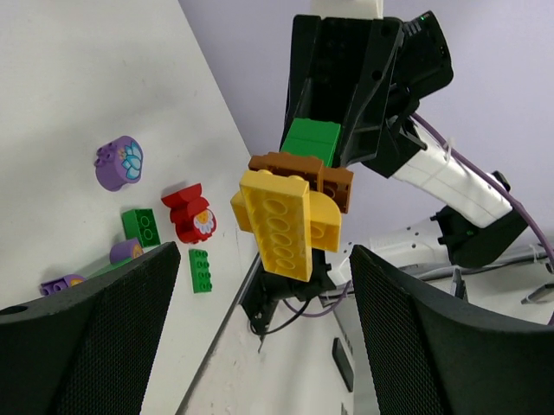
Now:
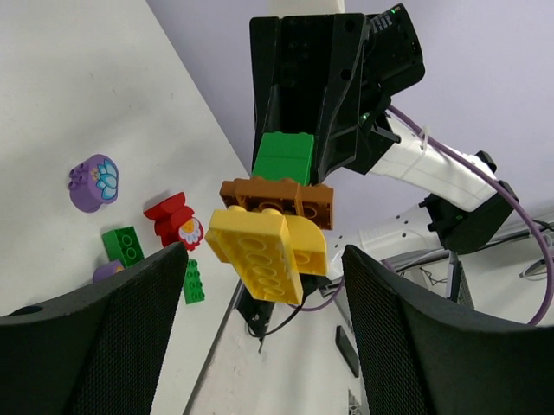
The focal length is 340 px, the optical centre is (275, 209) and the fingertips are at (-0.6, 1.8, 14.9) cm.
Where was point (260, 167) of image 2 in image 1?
[288, 146]
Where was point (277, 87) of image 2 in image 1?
[311, 80]
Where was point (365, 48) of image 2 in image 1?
[397, 53]
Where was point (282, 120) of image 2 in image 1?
[312, 111]
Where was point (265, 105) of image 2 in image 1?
[298, 94]
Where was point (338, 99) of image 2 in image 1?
[366, 96]
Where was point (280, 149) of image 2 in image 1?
[307, 133]
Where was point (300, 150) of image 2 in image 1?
[326, 136]
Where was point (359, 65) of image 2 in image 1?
[390, 68]
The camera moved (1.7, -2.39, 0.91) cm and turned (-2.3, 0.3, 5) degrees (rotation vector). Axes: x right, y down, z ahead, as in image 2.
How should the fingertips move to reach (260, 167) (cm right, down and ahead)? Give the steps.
In image 1: (288, 146)
Lens distortion: small
Without the rotation = (288, 146) rotated by (2.3, -0.3, -5) degrees = (280, 131)
Shift in y = 131 − 167 = -36 px
Pixels from centre = 131 − 209 = -78 px
Depth = (focal length × move down − pixels from centre × move ahead) ÷ shift = (340 × (-2.39) − (-78) × 0.91) ÷ (-36) = (-812.6 − (-70.98)) ÷ (-36) = -741.62 ÷ (-36) = 20.6 cm
Right of the camera = (x − centre x) × depth ÷ focal length = (260 − 275) × 20.6 ÷ 340 = -0.9 cm
Down from the camera = (y − centre y) × depth ÷ focal length = (167 − 209) × 20.6 ÷ 340 = -2.5 cm
From the fingertips = (right, down, depth) − fingertips = (-0.9, -2.5, 20.6) − (-0.6, 1.8, 14.9) = (-0.3, -4.3, 5.7) cm
Between the fingers? no
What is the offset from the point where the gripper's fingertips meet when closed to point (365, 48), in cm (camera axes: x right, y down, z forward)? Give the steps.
In image 1: (397, 53)
Lens distortion: small
Without the rotation = (397, 53) rotated by (2.3, -0.3, -5) degrees = (383, 26)
Shift in y = 26 − 48 = -22 px
Pixels from centre = 26 − 209 = -183 px
Depth = (focal length × move down − pixels from centre × move ahead) ÷ shift = (340 × (-2.39) − (-183) × 0.91) ÷ (-22) = (-812.6 − (-166.53)) ÷ (-22) = -646.07 ÷ (-22) = 29.4 cm
Right of the camera ≈ 7.9 cm
Down from the camera ≈ -14.1 cm
From the fingertips = (right, down, depth) − fingertips = (7.9, -14.1, 29.4) − (-0.6, 1.8, 14.9) = (8.5, -15.9, 14.5) cm
Between the fingers? no
